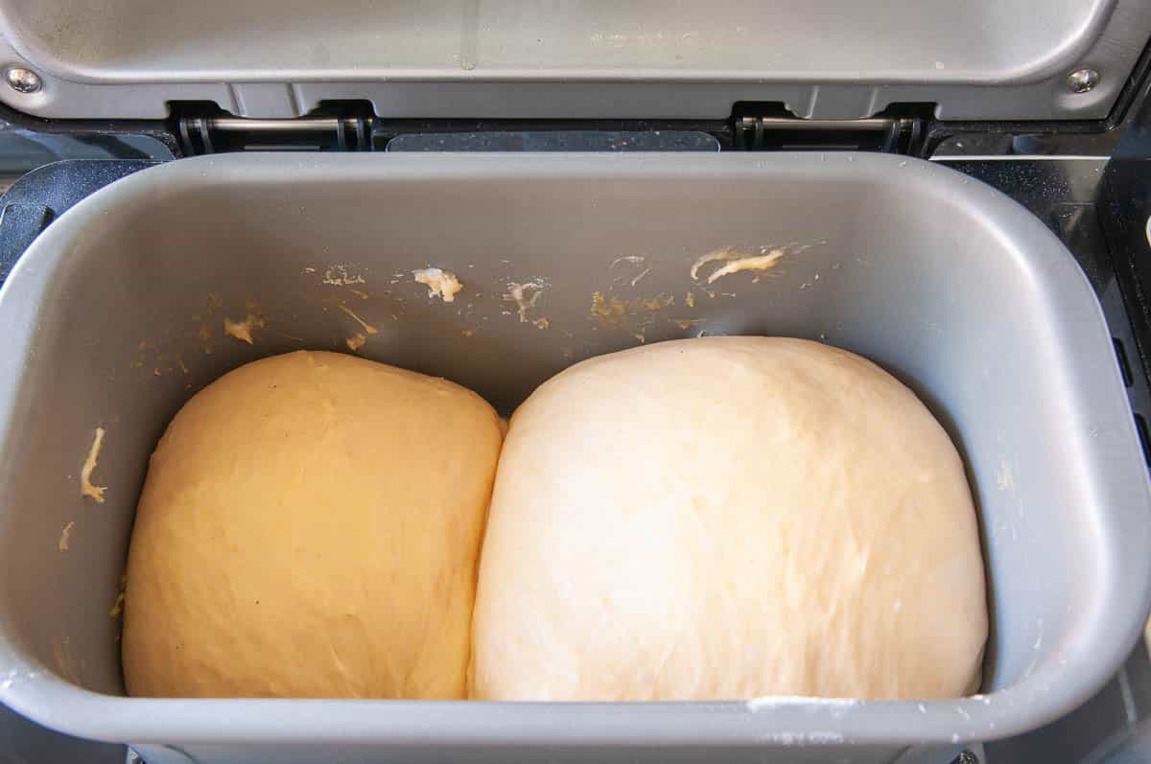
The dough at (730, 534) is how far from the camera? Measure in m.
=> 0.287 metres
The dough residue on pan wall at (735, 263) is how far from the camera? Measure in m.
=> 0.319 metres
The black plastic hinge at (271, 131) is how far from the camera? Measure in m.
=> 0.318 metres
